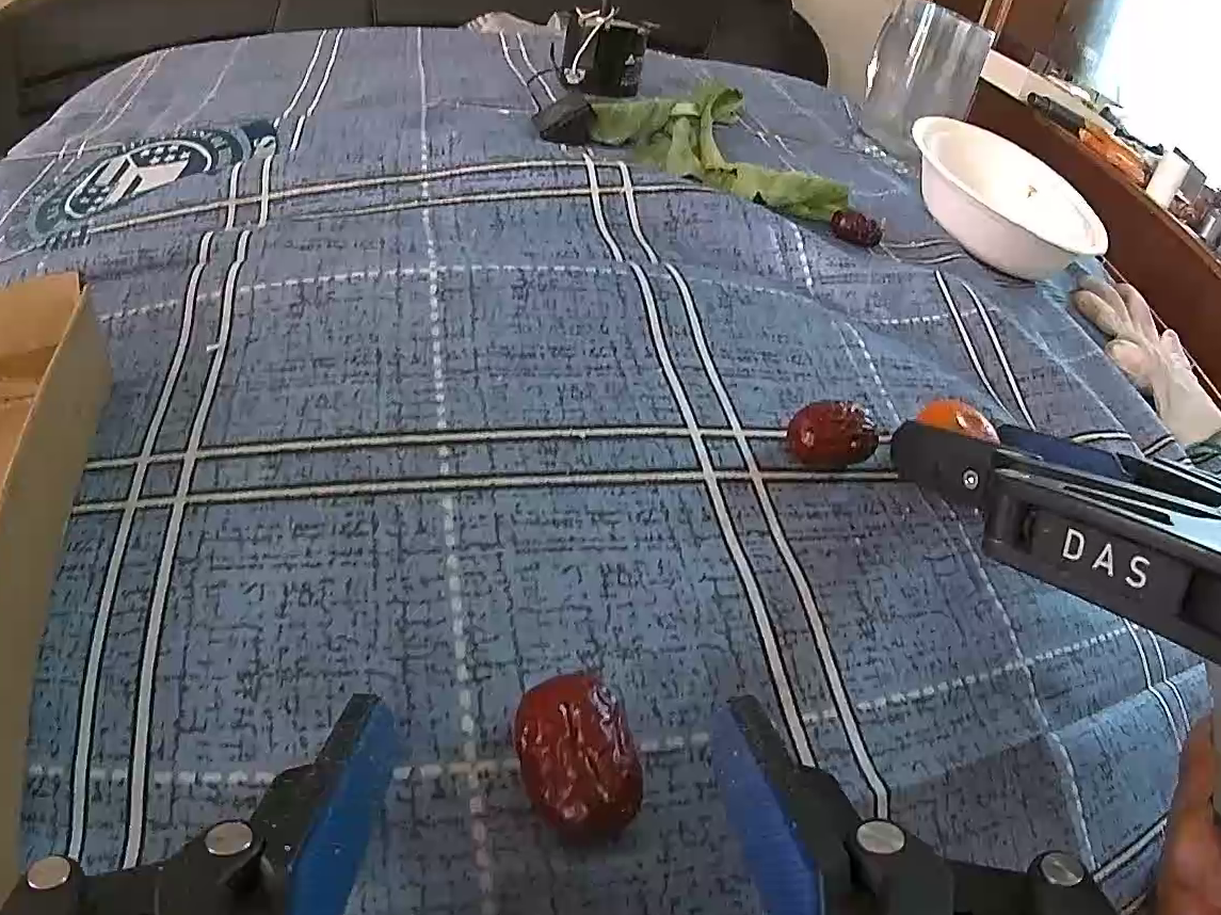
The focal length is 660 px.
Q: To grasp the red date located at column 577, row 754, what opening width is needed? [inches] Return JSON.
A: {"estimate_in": 0.8}
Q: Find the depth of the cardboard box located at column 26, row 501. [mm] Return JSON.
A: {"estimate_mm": 106}
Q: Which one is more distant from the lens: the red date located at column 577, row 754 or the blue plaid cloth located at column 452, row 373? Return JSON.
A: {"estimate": "blue plaid cloth"}
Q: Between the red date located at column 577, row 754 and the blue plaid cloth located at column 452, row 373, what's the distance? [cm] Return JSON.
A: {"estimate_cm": 11.6}
